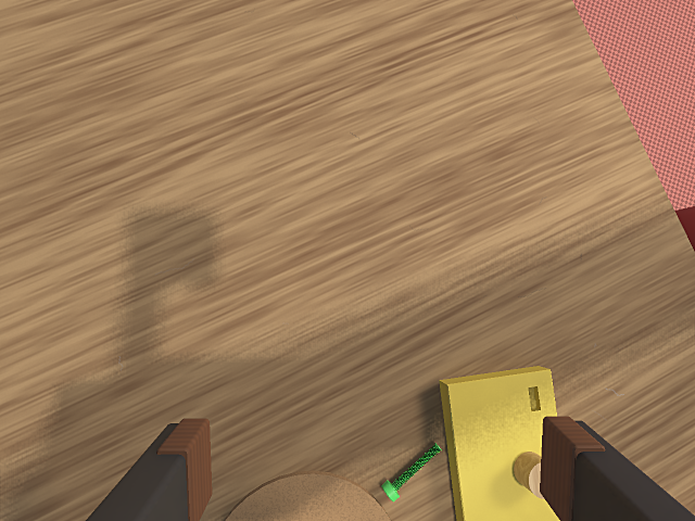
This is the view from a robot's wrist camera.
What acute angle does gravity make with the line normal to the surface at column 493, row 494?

0 degrees

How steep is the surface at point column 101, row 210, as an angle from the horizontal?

0 degrees

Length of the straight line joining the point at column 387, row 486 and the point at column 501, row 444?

6.2cm

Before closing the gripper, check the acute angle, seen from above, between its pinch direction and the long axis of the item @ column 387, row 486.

38 degrees

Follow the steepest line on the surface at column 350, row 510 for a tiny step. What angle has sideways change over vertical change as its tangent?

90 degrees

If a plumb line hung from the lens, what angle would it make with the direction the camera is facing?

9 degrees

